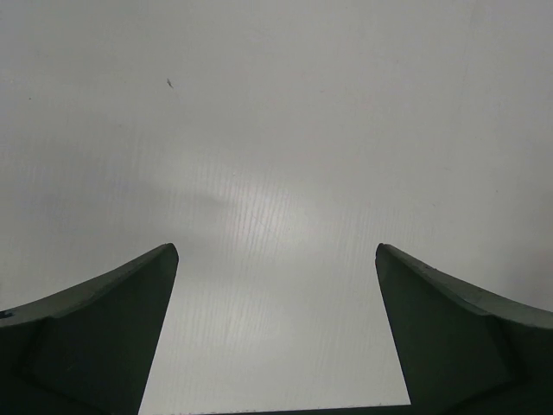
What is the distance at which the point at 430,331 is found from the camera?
0.097 meters

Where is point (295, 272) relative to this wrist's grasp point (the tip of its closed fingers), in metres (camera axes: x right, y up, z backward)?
(0.017, -0.038, -0.165)

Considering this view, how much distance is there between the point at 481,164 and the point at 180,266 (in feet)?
1.145

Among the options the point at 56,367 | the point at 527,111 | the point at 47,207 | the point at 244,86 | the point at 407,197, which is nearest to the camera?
the point at 56,367

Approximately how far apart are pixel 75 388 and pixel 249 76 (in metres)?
0.261

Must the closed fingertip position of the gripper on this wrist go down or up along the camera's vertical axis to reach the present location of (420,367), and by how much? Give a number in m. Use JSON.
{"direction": "down", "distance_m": 0.031}

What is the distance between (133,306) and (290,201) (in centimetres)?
21.2

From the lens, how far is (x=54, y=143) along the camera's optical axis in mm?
240

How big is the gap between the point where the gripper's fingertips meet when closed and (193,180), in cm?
14.9

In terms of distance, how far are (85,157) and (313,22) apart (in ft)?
0.732

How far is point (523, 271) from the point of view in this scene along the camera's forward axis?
42.9 cm

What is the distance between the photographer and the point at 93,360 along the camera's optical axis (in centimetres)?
8.4

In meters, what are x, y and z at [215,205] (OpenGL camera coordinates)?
(-0.053, 0.006, -0.283)

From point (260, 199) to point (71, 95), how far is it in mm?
161

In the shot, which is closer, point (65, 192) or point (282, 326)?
point (65, 192)

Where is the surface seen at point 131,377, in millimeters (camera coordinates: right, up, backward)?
(-46, -52, -106)

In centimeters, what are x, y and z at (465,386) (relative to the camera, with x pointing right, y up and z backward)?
(4.4, -4.1, -7.9)

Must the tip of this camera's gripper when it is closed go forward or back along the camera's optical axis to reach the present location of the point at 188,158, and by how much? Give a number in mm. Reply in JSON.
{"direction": "forward", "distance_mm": 124}

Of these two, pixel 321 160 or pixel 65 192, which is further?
pixel 321 160

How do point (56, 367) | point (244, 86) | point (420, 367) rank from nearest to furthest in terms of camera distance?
1. point (56, 367)
2. point (420, 367)
3. point (244, 86)

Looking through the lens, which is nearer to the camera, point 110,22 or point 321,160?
point 110,22

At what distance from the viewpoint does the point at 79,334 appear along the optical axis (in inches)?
3.09

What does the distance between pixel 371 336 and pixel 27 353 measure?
337mm

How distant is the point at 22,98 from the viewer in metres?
0.232

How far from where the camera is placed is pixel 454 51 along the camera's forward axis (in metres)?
0.363

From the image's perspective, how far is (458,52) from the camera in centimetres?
36.5

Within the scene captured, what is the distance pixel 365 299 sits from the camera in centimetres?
34.4
